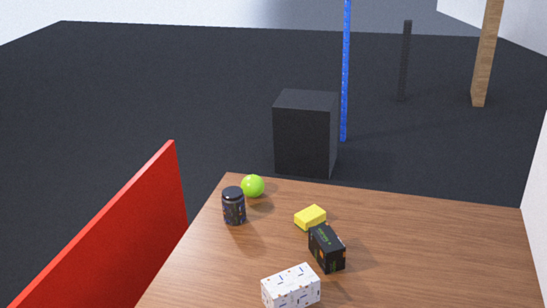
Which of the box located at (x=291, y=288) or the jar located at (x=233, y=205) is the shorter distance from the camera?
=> The box
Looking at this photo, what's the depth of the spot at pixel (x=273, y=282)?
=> 1.21 m
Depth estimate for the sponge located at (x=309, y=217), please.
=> 1.49 m
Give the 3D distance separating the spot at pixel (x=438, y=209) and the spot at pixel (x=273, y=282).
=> 0.66 m
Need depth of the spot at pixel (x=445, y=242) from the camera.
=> 1.43 m
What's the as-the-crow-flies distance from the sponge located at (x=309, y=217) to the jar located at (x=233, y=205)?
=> 0.24 m
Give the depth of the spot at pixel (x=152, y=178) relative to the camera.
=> 1.70 m
